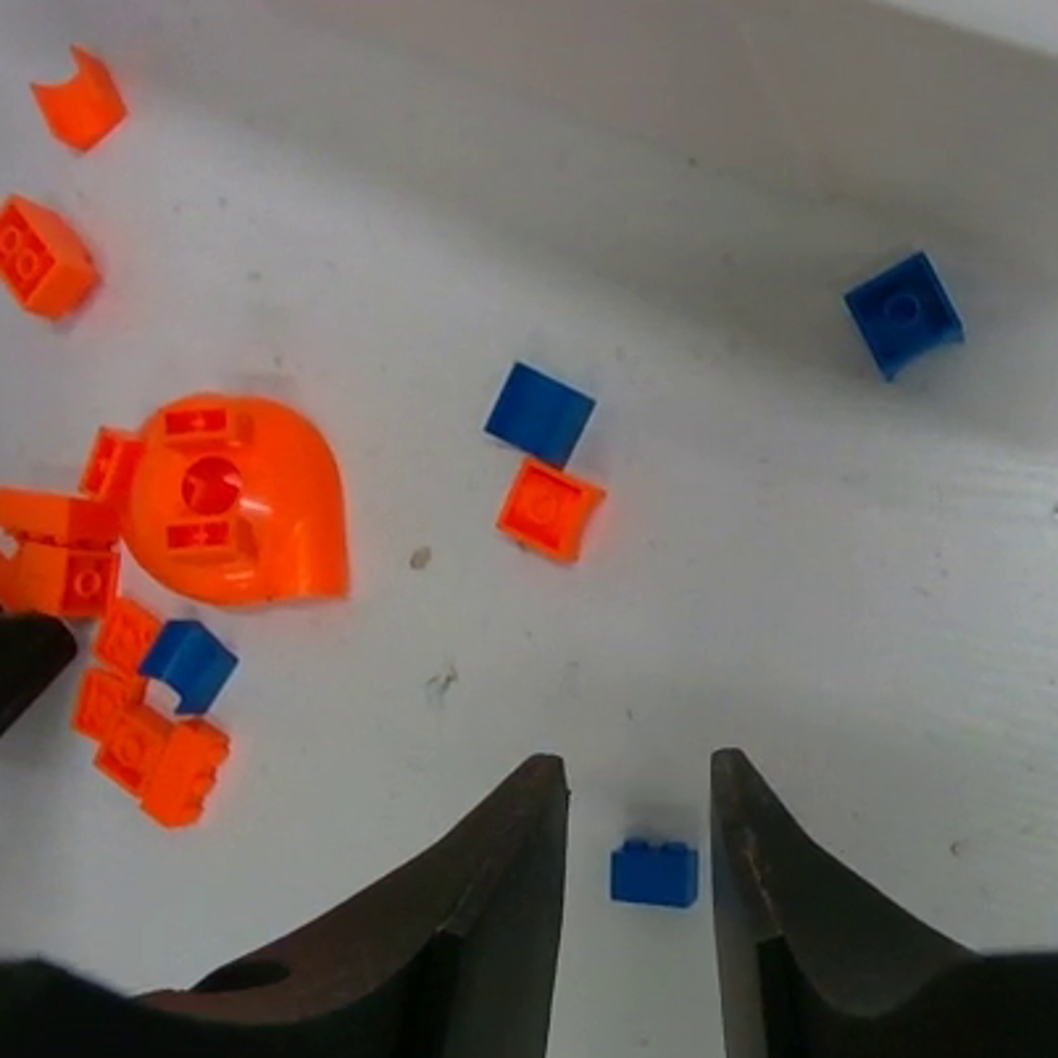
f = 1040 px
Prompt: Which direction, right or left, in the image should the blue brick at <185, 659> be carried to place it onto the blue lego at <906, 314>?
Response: right

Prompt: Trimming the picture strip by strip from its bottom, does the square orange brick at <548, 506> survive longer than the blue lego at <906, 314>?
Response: no

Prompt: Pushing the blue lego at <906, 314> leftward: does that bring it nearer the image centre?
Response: yes

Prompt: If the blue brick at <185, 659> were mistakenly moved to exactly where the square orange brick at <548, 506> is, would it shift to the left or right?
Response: right

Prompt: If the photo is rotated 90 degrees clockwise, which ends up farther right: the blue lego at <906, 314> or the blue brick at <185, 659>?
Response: the blue lego

